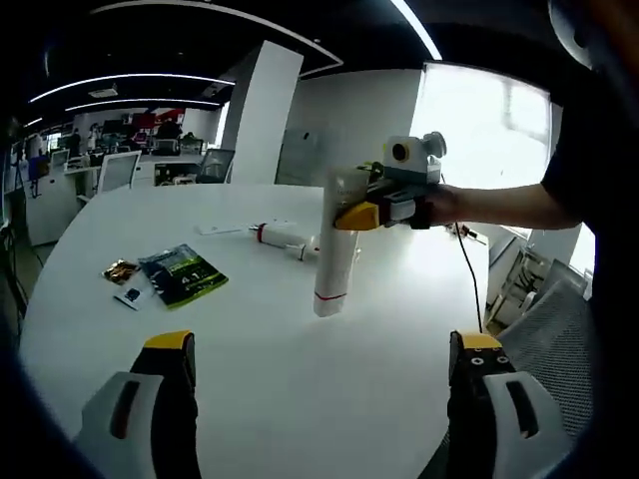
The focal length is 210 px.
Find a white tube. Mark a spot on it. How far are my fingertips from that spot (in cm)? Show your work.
Where the fingertips would meet: pixel (319, 320), depth: about 12.4 cm
White tube: pixel (346, 184), depth: about 21.2 cm
Forward = object depth - fingertip depth = 21.2 - 12.4 = 8.8 cm
Right of the fingertips: about 2.6 cm
Down from the fingertips: about -10.7 cm
Distance = sqrt(forward^2 + right^2 + down^2) = sqrt(8.8^2 + 2.6^2 + (-10.7)^2) = 14.1 cm
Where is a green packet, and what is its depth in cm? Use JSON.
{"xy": [183, 276], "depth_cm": 28.4}
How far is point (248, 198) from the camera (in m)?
0.800
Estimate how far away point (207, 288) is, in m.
0.281
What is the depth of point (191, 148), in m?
3.055
